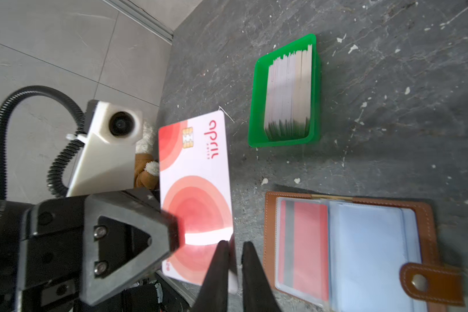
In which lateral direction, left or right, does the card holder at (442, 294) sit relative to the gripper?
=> Right.
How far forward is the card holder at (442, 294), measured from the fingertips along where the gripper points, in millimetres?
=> 10 mm.
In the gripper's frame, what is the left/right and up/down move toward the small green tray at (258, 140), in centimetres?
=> 3 cm to the right, then 4 cm down.
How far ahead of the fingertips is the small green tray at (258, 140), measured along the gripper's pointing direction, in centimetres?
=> 18 cm.
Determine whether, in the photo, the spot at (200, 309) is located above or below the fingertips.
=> Below.
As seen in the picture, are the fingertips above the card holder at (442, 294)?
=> Yes.
